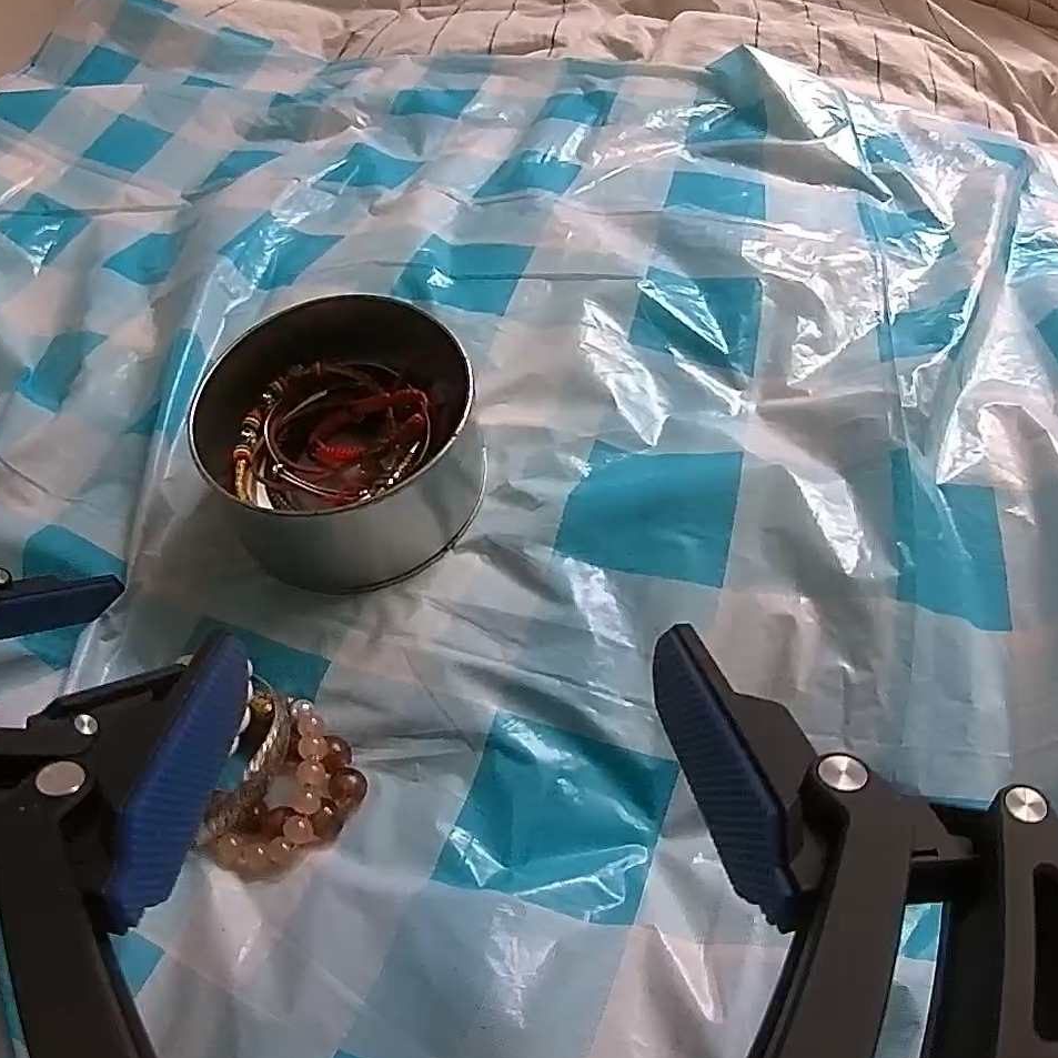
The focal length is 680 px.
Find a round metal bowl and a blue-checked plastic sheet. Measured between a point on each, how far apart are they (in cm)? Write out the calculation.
Round metal bowl: at (351, 547), depth ≈ 21.1 cm
Blue-checked plastic sheet: at (968, 442), depth ≈ 20.1 cm
Offset across the image ≈ 22.7 cm
Depth offset = 21.1 - 20.1 = 1.0 cm
Total distance = √(offset across the image² + depth offset²) = √(22.7² + 1.0²) = 22.7 cm
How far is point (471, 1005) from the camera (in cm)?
12.5
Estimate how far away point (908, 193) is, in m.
0.32
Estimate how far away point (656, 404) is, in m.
0.26
